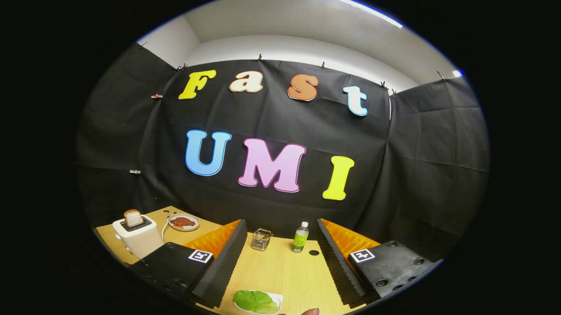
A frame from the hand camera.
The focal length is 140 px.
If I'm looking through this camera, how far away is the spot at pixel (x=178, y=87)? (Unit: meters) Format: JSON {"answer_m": 0.771}
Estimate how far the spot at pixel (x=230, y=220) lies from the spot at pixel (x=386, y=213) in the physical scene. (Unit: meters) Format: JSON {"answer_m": 1.034}
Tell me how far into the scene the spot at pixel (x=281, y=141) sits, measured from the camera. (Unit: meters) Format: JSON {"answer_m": 0.776}
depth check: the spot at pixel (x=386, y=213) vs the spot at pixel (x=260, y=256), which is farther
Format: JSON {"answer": "spot at pixel (x=386, y=213)"}
